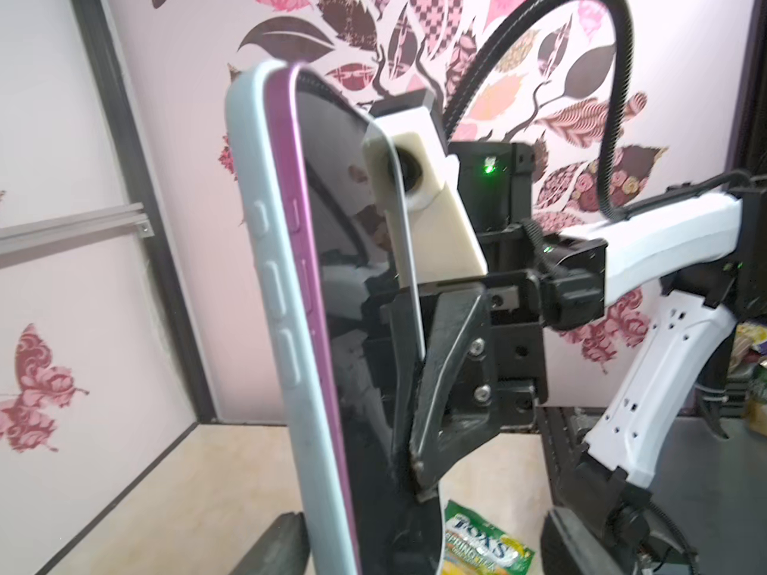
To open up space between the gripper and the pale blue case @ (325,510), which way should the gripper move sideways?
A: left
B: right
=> B
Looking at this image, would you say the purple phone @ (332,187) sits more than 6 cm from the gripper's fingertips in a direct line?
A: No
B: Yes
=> B
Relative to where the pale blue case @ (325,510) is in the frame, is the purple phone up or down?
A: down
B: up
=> B
